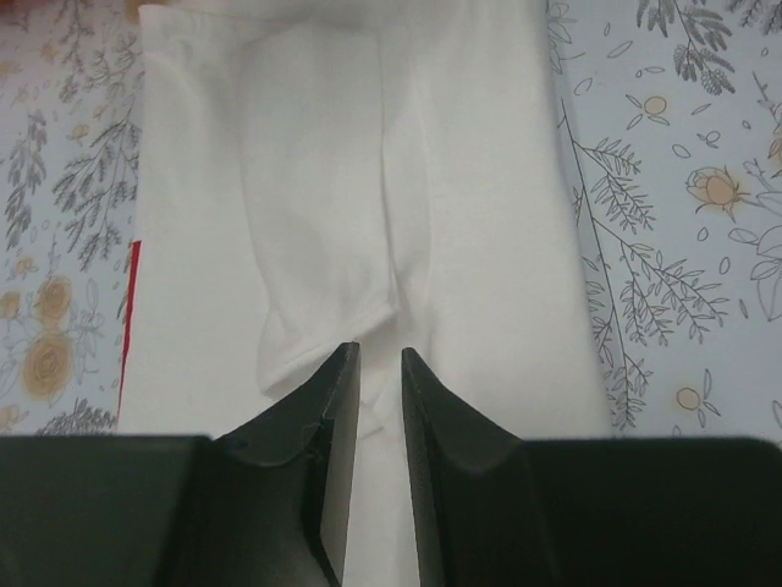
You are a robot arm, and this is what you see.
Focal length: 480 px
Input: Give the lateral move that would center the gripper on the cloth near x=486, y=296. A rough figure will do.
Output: 5 cm right
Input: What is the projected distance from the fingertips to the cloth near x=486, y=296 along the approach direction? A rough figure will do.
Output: approximately 6 cm
